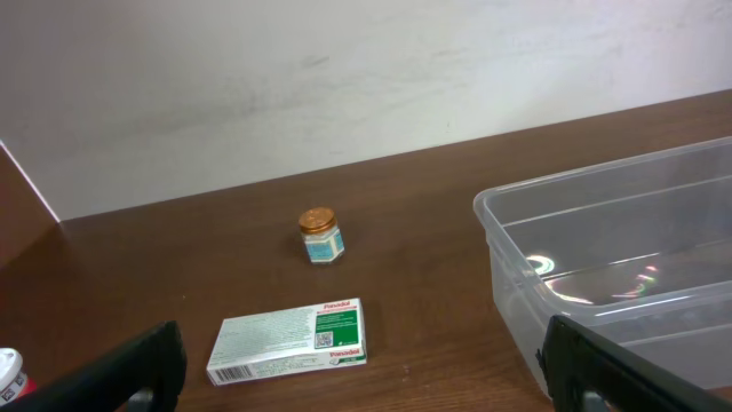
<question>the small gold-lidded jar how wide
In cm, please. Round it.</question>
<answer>4 cm</answer>
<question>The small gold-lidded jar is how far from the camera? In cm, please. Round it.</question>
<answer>39 cm</answer>
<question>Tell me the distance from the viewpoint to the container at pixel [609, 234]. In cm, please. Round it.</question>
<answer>32 cm</answer>
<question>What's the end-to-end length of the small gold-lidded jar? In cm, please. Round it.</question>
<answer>6 cm</answer>
